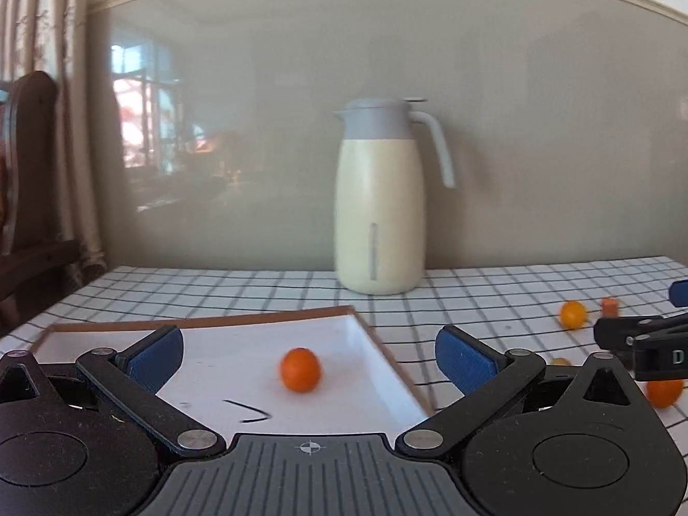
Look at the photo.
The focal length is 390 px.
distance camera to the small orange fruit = 31 cm
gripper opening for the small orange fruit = 4 cm
